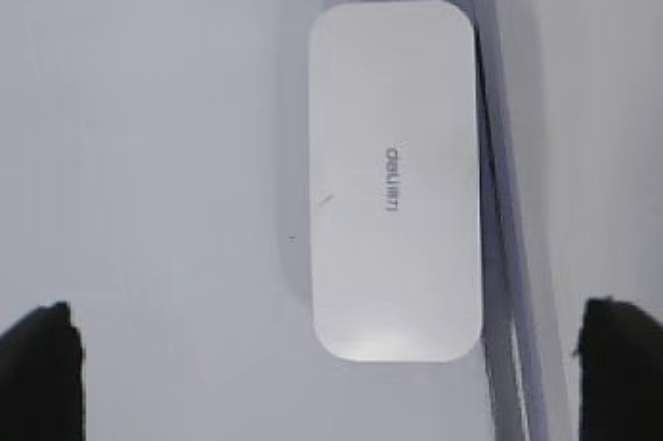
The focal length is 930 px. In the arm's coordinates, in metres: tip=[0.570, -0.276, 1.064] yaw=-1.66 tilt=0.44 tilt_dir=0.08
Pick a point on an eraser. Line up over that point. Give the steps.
Eraser: at (392, 182)
Where the gripper would land: (365, 239)
Gap right in the picture ~ 0.011 m
Gap up in the picture ~ 0.021 m
Picture right, in the arm's axes = (cos(yaw), sin(yaw)) = (cos(-1.66), sin(-1.66)) = (-0.089, -0.996)
Picture up, in the arm's axes = (-sin(yaw), cos(yaw)) = (0.996, -0.089)
Move = gap right * picture right + gap up * picture up = 0.011 * (-0.089, -0.996) + 0.021 * (0.996, -0.089) = (0.020, -0.013) m
Target = tip + move = (0.570, -0.276) + (0.020, -0.013) = (0.590, -0.289) m
Length of the move = sqrt(0.020**2 + (-0.013)**2) = 0.024 m
Lined up to begin with (within 0.02 m)? 0.024 >= 0.02, so no
